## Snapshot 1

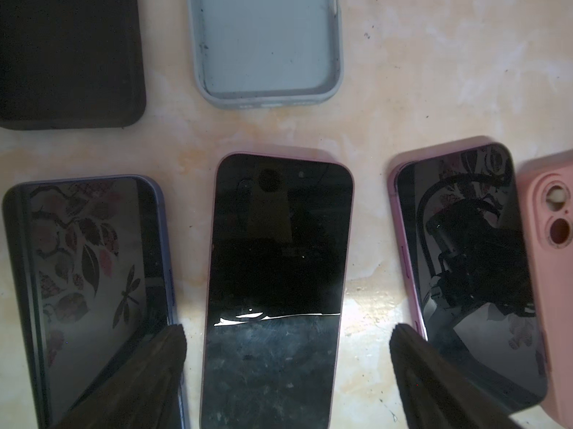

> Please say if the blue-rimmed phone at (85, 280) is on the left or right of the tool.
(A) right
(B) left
B
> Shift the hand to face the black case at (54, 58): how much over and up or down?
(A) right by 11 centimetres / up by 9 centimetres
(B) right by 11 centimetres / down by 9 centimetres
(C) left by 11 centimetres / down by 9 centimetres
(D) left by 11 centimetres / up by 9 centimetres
D
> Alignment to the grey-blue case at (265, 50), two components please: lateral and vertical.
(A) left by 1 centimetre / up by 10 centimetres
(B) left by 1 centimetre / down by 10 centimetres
A
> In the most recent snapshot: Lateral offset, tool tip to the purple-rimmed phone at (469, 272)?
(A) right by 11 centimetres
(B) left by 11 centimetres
A
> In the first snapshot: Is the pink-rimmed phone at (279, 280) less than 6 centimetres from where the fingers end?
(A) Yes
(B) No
A
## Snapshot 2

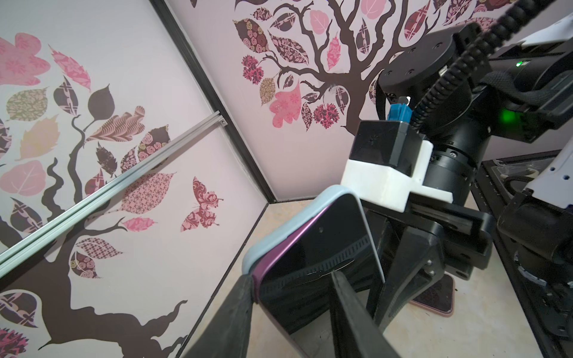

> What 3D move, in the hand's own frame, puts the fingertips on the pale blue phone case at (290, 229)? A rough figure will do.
right by 0 centimetres / up by 2 centimetres / forward by 2 centimetres
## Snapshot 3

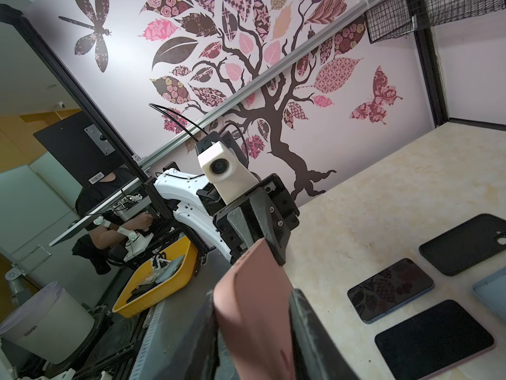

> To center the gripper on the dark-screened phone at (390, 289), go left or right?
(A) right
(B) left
A
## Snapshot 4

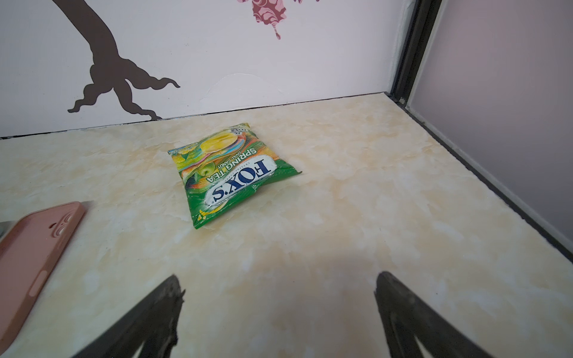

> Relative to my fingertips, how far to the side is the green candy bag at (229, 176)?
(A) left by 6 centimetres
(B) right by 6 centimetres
A
